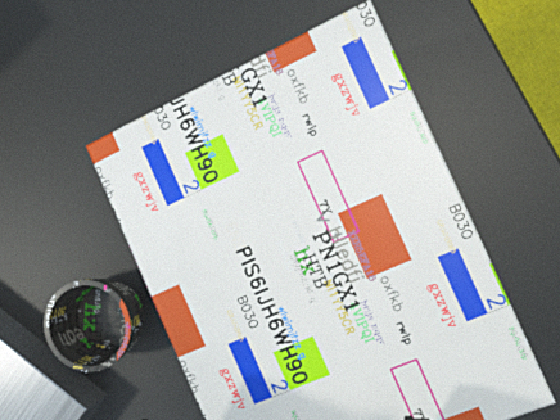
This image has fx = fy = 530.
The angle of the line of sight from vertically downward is 5°.
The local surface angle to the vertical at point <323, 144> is 90°.
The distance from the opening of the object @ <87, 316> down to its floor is 0.8 in.
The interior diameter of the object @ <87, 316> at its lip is 1.2 in.
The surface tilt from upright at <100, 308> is 90°.
